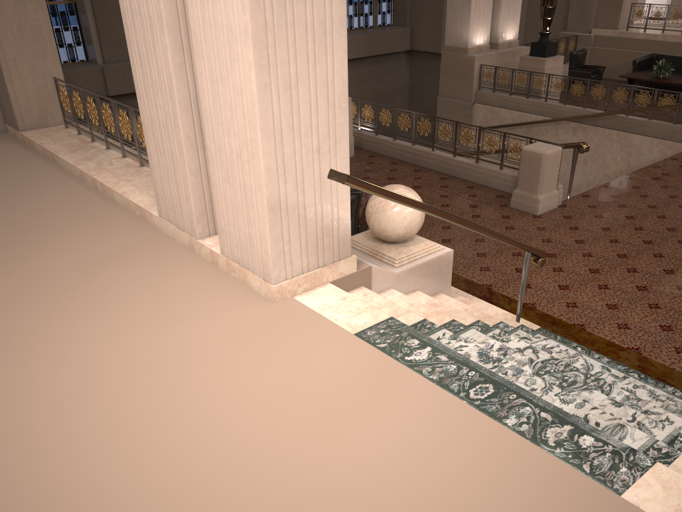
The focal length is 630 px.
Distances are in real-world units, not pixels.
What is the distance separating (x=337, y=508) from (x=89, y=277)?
297cm

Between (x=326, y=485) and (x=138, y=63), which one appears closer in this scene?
(x=326, y=485)

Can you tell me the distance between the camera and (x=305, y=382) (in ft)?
11.4

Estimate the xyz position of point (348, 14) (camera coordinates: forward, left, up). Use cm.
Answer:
(2099, -23, 760)

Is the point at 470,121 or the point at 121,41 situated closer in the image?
the point at 470,121

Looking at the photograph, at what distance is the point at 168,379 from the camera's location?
139 inches

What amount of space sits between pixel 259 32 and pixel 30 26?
5765 millimetres

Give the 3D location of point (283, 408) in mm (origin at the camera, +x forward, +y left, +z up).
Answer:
(3260, 302, -802)

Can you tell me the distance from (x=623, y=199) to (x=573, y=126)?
14.4 ft

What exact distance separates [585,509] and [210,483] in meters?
1.66

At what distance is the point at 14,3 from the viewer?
7.92m

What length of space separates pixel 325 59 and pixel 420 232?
4104 millimetres

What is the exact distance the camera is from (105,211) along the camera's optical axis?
6.01m

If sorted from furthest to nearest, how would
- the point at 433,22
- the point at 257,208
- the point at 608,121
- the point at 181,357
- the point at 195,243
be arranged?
the point at 433,22 > the point at 608,121 > the point at 195,243 > the point at 257,208 > the point at 181,357

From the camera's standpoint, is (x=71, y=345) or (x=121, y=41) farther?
(x=121, y=41)

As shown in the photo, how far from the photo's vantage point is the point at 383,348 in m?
3.75

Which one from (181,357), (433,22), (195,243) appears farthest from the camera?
(433,22)

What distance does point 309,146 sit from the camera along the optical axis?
4.12 m

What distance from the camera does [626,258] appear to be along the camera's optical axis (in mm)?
7029

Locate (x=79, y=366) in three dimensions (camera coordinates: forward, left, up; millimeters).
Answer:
(3662, 1534, -649)

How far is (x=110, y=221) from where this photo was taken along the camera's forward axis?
18.9ft

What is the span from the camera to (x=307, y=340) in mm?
3855

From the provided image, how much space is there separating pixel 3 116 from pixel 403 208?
21.0 feet
